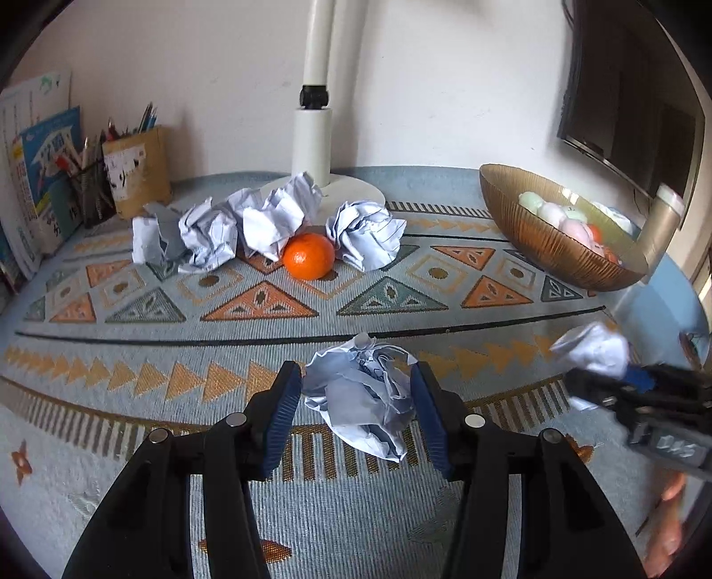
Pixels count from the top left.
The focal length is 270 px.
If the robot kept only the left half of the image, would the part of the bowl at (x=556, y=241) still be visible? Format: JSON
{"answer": "no"}
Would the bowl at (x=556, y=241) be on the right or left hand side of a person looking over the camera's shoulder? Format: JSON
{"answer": "right"}
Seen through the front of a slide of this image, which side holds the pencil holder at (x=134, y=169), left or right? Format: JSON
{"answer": "left"}
